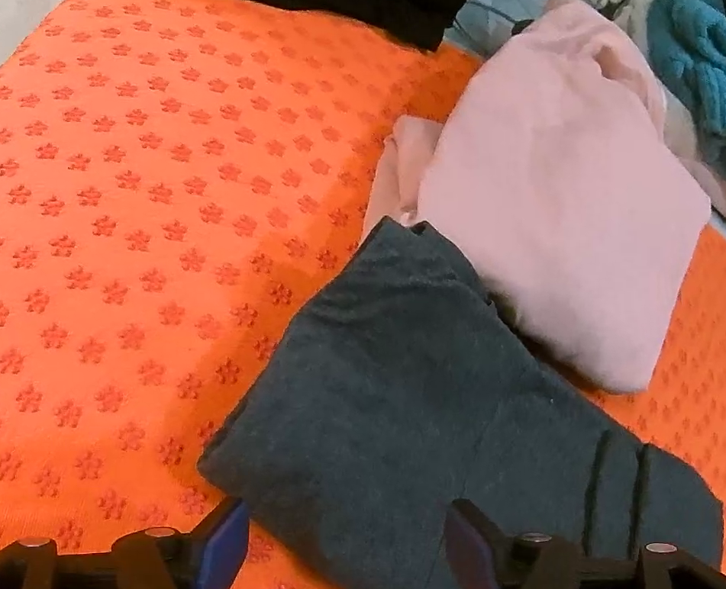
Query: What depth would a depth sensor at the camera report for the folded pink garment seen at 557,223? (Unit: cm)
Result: 28.4 cm from the camera.
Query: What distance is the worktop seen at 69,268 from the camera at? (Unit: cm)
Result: Maybe 22.5 cm.
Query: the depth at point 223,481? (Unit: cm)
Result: It's about 19.6 cm away.
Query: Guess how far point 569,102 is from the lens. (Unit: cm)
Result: I'd estimate 32.5 cm.
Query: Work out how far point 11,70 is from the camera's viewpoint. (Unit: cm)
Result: Approximately 25.4 cm.
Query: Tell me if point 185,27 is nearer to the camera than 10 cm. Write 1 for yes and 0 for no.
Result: 0
